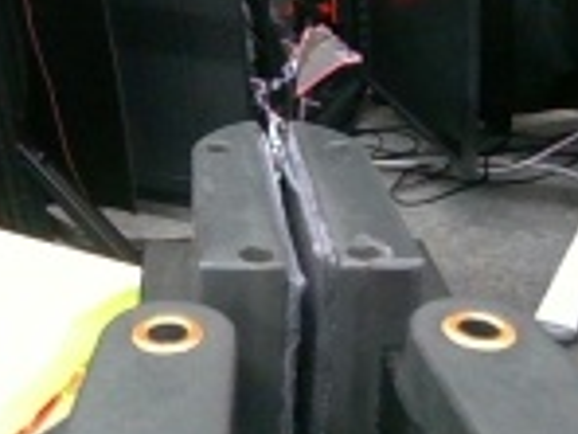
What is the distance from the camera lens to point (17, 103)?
147.3 cm

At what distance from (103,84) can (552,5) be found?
3.311ft

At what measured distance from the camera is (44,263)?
52.0 cm

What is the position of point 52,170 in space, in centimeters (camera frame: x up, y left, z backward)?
(8.8, 44.5, -155.6)

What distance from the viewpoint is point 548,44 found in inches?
77.60

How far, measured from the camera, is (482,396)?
6.5cm

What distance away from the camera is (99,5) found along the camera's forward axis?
5.221ft

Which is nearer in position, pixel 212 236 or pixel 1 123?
pixel 212 236

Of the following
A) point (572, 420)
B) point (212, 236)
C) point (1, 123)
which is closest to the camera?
point (572, 420)

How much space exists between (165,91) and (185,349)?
1650mm

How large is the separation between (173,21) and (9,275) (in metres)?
1.161

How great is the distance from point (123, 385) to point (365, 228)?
32 mm

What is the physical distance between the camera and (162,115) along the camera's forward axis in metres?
1.708

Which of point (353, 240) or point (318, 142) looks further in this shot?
point (318, 142)

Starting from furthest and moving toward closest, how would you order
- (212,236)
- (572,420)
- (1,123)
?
1. (1,123)
2. (212,236)
3. (572,420)

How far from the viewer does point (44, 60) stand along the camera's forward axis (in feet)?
4.928

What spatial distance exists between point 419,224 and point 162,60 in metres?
0.621

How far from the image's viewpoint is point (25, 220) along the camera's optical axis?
5.117 ft

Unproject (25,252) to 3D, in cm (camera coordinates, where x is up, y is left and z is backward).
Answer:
(-2.3, 16.9, -53.4)

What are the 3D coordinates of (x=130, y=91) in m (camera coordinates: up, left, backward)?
(0.255, 0.325, -1.697)

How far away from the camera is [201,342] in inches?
2.70

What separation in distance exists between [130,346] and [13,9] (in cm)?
147.8

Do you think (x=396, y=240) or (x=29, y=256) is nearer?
(x=396, y=240)
